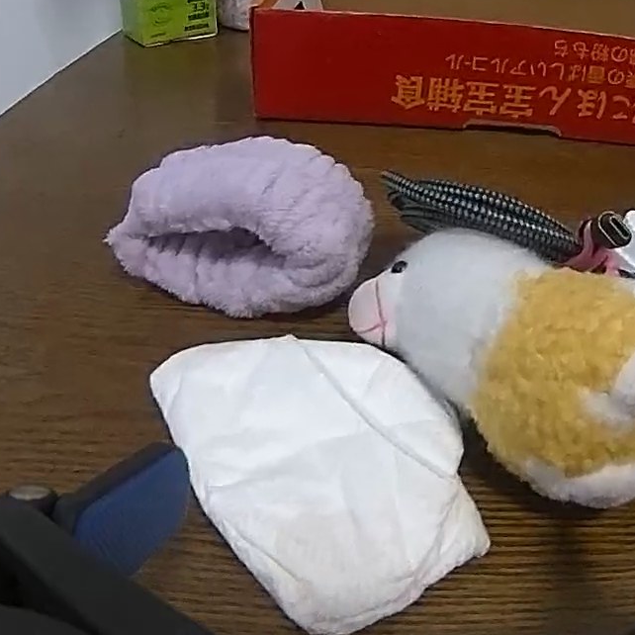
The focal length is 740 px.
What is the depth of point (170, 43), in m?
0.598
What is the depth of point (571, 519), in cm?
19.7
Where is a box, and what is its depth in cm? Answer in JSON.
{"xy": [348, 42], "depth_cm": 41.2}
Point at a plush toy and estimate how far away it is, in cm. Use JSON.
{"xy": [579, 376], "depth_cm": 17.3}
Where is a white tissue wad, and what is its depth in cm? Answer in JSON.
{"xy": [320, 452], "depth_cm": 19.9}
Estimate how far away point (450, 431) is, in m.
0.207
